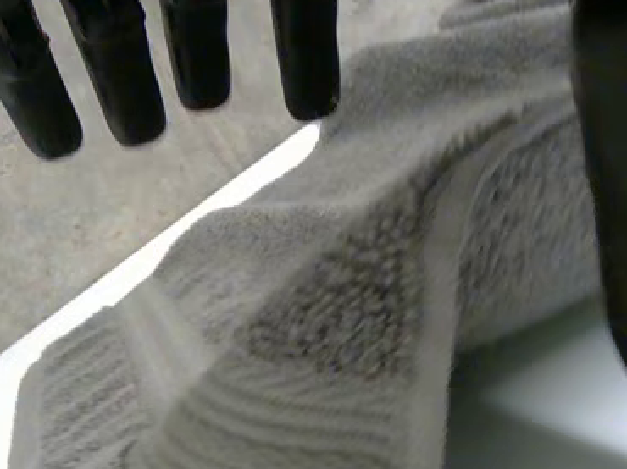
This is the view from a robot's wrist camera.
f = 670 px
<question>Compute the depth of the spot at pixel (9, 171) in camera coordinates. In centimetres, please. Number only.</question>
<answer>57.3</answer>
<question>Checking: how far is the spot at pixel (265, 141) from my camera right now? In centimetres, please. Number only.</question>
<answer>67.2</answer>
<question>Compute the depth of the spot at pixel (58, 242) in camera coordinates. In centimetres, please. Number only.</question>
<answer>59.2</answer>
<question>What distance separates the spot at pixel (275, 65) from the camera? In centimetres, please. Number only.</question>
<answer>67.1</answer>
<question>If I'm looking through this camera, how far away is the spot at pixel (224, 192)? In centimetres, please. Number only.</question>
<answer>63.4</answer>
<question>If I'm looking through this camera, how far away is the spot at pixel (221, 176)? In centimetres, please. Number only.</question>
<answer>65.5</answer>
<question>Can you estimate how far the spot at pixel (9, 171) is from the spot at pixel (221, 176)? In centimetres, please. Number only.</question>
<answer>18.9</answer>
